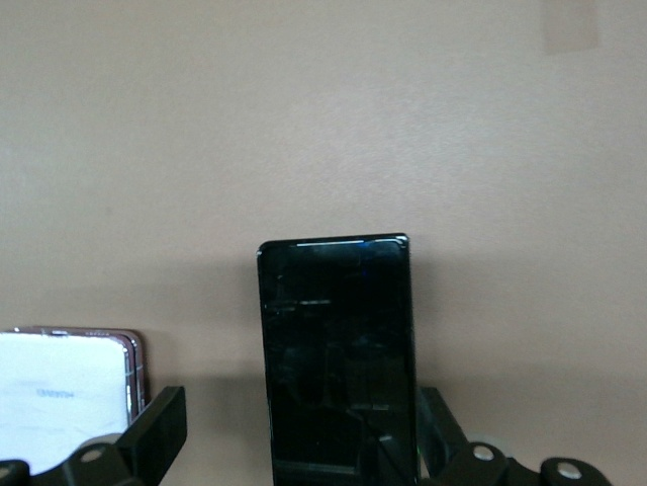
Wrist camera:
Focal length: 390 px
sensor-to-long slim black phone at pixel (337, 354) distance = 0.18 m
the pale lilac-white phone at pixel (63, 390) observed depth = 0.19 m
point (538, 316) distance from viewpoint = 0.18 m
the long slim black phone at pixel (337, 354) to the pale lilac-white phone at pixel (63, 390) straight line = 0.14 m
